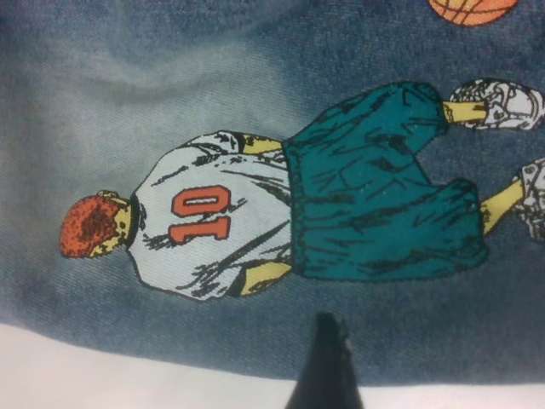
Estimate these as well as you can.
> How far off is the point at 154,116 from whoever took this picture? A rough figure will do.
0.18 metres
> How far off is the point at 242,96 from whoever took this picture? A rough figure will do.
0.17 metres
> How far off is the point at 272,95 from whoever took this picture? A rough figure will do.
0.16 metres
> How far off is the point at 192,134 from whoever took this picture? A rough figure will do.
0.17 metres
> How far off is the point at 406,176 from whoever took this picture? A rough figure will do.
0.14 metres
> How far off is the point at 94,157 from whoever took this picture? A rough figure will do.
0.18 metres
